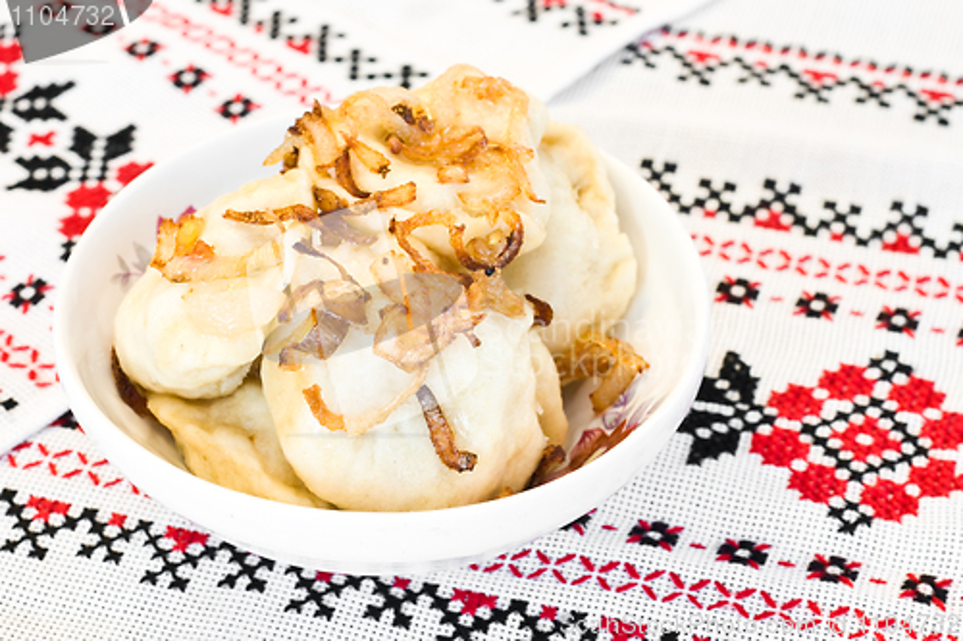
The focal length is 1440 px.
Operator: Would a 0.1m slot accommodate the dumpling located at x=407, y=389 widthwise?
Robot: yes
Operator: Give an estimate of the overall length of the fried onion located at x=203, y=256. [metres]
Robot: about 0.029m
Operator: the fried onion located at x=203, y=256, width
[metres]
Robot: about 0.014m
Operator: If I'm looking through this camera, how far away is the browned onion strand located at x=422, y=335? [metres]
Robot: about 0.324m
